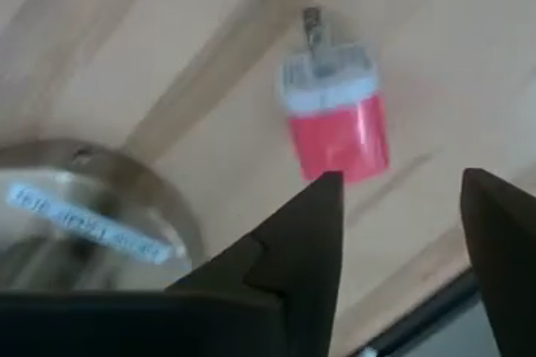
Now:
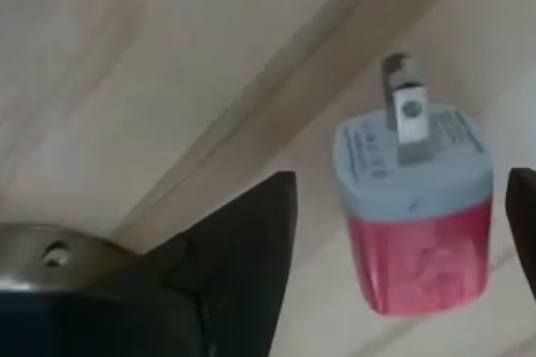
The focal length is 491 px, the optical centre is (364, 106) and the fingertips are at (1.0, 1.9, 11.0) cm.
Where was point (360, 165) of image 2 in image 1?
[290, 82]
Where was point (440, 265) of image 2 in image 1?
[347, 144]
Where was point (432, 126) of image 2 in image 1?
[339, 53]
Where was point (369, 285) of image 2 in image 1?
[302, 162]
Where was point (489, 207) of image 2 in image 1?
[378, 102]
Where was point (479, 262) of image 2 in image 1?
[377, 142]
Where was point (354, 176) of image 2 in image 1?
[285, 88]
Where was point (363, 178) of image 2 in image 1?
[291, 88]
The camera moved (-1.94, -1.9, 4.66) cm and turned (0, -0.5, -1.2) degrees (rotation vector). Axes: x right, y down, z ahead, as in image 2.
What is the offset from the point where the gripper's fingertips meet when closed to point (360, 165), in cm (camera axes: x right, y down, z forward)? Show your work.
Match in image 1: (290, 82)
Lens distortion: small
Corrected for the turn = (290, 82) rotated by (0, 0.5, 1.2) degrees = (295, 81)
Disparity in y = 81 - 165 = -84 px
Pixels from centre = 81 - 106 = -25 px
Depth = (focal length * move down - pixels from centre * move ahead) / disparity = (491 * (-1.9) - (-25) * 4.66) / (-84) = (-932.9 - (-116.5)) / (-84) = -816.4 / (-84) = 9.7 cm
Right of the camera = (x - centre x) * depth / focal length = (360 - 364) * 9.7 / 491 = -0.1 cm
Down from the camera = (y - centre y) * depth / focal length = (165 - 106) * 9.7 / 491 = 1.2 cm
Offset = (right, down, depth) - fingertips = (-0.1, 1.2, 9.7) - (1.0, 1.9, 11.0) = (-1.1, -0.7, -1.3) cm
Would the fingertips close on that exact spot? maybe
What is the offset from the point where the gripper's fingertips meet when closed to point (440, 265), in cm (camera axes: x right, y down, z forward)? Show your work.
Match in image 1: (347, 144)
Lens distortion: small
Corrected for the turn = (347, 144) rotated by (0, 0.5, 1.2) degrees = (350, 144)
Disparity in y = 144 - 265 = -121 px
Pixels from centre = 144 - 106 = 38 px
Depth = (focal length * move down - pixels from centre * move ahead) / disparity = (491 * (-1.9) - 38 * 4.66) / (-121) = (-932.9 - 177.08) / (-121) = -1109.98 / (-121) = 9.2 cm
Right of the camera = (x - centre x) * depth / focal length = (440 - 364) * 9.2 / 491 = 1.4 cm
Down from the camera = (y - centre y) * depth / focal length = (265 - 106) * 9.2 / 491 = 3.0 cm
Offset = (right, down, depth) - fingertips = (1.4, 3.0, 9.2) - (1.0, 1.9, 11.0) = (0.4, 1.1, -1.8) cm
Would the fingertips close on that exact spot? yes
